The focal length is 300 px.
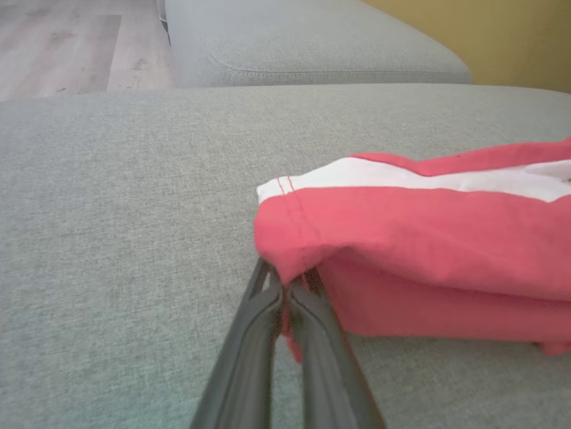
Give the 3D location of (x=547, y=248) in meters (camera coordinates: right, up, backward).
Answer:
(0.106, -0.014, -0.117)

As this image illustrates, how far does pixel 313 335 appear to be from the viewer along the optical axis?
70mm

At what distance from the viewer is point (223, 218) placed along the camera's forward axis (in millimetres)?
161

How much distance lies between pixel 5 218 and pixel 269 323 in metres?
0.161

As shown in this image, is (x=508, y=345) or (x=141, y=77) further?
(x=141, y=77)

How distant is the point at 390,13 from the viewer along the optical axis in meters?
0.891

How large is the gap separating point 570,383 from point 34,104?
0.399 metres

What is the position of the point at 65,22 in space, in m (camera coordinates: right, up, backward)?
(-1.210, 1.057, -1.623)

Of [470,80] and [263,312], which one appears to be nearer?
[263,312]

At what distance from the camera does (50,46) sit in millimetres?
1332

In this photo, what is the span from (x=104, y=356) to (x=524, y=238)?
171mm

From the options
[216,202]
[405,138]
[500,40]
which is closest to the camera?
[216,202]

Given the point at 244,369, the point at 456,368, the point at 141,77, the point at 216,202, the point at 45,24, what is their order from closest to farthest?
1. the point at 244,369
2. the point at 456,368
3. the point at 216,202
4. the point at 141,77
5. the point at 45,24

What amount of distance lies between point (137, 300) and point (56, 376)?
0.037 metres

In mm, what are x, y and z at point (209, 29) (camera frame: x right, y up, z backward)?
(-139, 341, -558)

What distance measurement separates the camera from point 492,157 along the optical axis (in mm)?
178

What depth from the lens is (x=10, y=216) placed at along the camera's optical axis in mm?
148

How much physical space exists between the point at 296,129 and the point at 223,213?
107 mm

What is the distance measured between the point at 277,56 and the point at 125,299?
1.511 ft

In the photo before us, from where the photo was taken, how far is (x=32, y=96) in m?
1.001

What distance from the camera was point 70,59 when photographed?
125.5cm

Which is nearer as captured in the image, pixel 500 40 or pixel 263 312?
pixel 263 312

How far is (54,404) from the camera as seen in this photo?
0.095 meters
